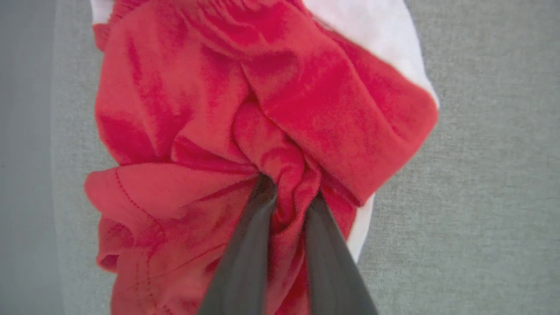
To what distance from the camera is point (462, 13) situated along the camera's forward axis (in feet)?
0.33

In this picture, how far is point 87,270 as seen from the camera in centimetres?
13.8

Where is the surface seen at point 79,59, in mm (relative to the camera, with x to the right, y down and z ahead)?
(-122, -55, 126)

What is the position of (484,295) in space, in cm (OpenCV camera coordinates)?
(11.6, 8.3, 11.1)

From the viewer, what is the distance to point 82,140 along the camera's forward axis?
130 millimetres

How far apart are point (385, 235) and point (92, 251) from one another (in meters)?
0.18

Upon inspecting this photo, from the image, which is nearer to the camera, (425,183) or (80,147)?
(425,183)

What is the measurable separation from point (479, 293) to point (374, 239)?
70 millimetres

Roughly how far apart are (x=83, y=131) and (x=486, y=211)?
9.28 inches

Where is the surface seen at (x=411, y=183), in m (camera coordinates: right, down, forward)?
(0.068, 0.018, 0.108)

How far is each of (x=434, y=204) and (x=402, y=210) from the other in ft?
0.05

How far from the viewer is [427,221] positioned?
0.11 metres

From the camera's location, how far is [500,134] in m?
0.10

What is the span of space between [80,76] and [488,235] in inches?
9.93

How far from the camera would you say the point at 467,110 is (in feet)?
0.34

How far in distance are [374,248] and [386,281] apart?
0.02 metres

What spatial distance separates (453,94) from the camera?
0.10 metres

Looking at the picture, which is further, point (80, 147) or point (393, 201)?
point (80, 147)

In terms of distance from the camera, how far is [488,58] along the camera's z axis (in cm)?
10.1

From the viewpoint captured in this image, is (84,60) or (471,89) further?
(84,60)

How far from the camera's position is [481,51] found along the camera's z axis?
0.10 m
